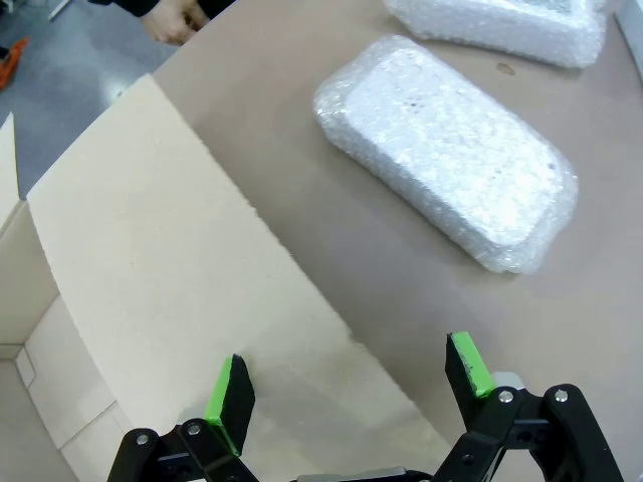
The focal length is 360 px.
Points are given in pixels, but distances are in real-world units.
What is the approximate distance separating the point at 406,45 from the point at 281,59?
0.380 feet

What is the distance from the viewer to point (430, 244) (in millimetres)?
239

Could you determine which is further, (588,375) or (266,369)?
(588,375)

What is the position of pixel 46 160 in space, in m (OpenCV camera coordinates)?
(-1.492, -0.466, 1.539)

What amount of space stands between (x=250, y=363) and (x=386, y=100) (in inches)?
6.39

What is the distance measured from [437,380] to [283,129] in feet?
0.705

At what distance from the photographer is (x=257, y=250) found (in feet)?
0.473

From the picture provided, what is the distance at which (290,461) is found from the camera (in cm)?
13.4

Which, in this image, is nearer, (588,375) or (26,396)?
(588,375)

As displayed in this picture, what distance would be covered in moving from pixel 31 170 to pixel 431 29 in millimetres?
2186

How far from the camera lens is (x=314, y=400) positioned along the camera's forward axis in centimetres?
13.4

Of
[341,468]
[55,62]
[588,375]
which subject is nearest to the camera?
[341,468]

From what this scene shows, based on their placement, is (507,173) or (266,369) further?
(507,173)

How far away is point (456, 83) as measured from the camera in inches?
7.73

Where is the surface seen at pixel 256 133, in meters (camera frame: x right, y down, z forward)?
(-0.050, -0.088, 0.273)

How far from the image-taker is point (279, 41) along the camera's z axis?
11.01 inches

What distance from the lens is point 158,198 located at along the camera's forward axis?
0.158 metres

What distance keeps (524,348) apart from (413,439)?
0.141m

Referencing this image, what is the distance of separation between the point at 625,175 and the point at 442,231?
0.553 ft

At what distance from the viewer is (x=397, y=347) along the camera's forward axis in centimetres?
23.6

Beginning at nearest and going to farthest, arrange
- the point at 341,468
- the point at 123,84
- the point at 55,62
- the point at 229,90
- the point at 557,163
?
1. the point at 341,468
2. the point at 557,163
3. the point at 229,90
4. the point at 123,84
5. the point at 55,62

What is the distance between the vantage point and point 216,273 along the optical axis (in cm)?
14.7

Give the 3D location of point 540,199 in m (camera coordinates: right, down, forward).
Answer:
(0.124, -0.026, 0.179)
